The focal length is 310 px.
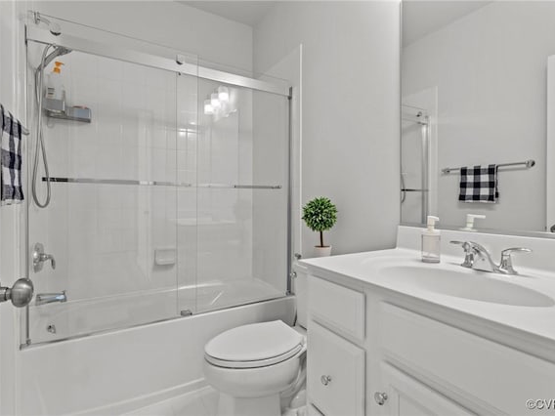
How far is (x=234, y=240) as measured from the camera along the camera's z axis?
7.03 feet

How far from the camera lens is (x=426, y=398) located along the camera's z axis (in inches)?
27.1

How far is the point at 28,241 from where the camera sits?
4.80 ft

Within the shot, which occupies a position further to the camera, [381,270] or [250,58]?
[250,58]

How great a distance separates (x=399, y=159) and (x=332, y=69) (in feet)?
2.24

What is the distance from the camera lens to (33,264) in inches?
58.6

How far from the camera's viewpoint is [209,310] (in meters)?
1.81

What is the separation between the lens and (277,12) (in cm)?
230

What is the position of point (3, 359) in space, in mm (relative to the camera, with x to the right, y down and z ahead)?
(-984, 546, 1098)

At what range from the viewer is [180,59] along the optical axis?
1.84m

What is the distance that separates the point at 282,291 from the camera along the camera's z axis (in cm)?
208

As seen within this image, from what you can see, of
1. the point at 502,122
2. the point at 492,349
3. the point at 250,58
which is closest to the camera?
the point at 492,349

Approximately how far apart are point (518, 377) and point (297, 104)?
1832mm

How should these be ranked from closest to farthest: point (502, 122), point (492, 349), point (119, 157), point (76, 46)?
point (492, 349) < point (502, 122) < point (76, 46) < point (119, 157)

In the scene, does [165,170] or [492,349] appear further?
[165,170]

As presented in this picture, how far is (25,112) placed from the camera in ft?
4.83

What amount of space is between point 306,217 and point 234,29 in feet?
6.16

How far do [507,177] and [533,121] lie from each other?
180 millimetres

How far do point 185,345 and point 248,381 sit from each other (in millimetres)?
585

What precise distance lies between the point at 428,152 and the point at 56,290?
78.3 inches

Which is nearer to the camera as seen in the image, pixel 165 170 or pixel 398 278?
pixel 398 278

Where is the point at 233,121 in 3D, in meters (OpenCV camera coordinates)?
(-0.31, -0.60, 2.13)

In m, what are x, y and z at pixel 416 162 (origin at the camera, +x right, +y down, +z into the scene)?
(0.61, -0.20, 1.35)
